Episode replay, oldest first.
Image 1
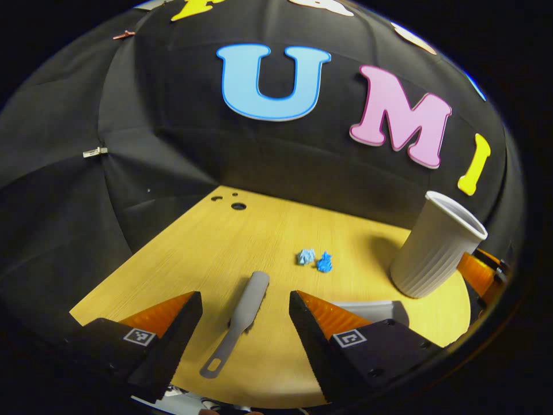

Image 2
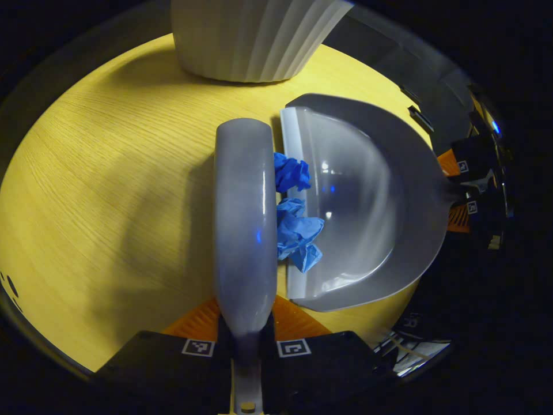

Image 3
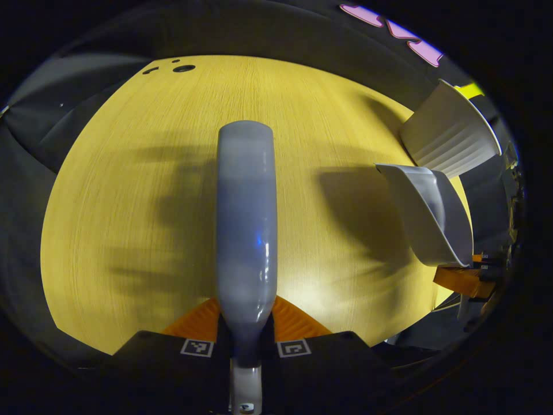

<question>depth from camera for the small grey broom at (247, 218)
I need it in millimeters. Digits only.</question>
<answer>105</answer>
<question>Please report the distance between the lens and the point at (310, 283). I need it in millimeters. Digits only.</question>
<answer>160</answer>
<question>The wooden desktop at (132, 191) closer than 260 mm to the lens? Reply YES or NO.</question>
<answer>YES</answer>
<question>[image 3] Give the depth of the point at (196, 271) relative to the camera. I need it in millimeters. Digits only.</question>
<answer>139</answer>
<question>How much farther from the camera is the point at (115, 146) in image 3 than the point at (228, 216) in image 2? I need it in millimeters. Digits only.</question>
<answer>49</answer>
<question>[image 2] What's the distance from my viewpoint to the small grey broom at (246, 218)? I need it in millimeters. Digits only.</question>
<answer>104</answer>
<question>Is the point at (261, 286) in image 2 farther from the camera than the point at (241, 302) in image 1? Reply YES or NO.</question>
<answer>NO</answer>
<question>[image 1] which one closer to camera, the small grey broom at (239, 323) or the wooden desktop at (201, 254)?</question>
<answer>small grey broom</answer>
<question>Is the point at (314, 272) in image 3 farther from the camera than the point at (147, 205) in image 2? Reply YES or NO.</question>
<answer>YES</answer>
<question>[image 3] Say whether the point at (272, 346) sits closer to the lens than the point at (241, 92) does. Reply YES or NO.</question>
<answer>YES</answer>
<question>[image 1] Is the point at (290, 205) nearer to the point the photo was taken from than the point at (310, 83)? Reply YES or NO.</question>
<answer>NO</answer>
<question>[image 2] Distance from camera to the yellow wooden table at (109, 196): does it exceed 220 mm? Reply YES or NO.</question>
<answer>NO</answer>
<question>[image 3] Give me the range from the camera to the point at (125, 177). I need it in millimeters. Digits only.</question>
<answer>146</answer>
